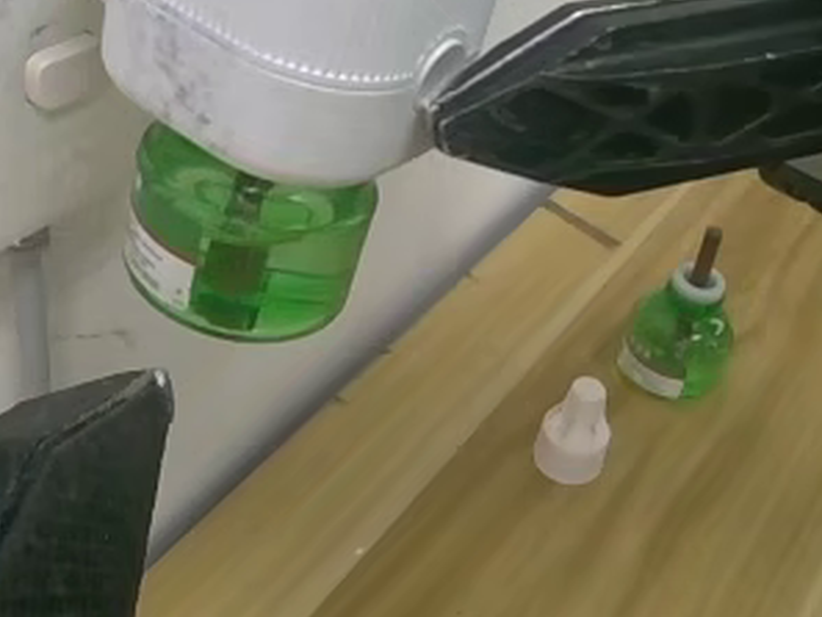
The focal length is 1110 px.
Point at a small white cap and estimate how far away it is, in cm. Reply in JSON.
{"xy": [577, 435], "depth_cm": 40.7}
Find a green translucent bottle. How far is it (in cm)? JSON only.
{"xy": [239, 255], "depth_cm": 17.7}
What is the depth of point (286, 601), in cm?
36.7
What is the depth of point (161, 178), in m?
0.177
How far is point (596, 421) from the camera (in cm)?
40.9
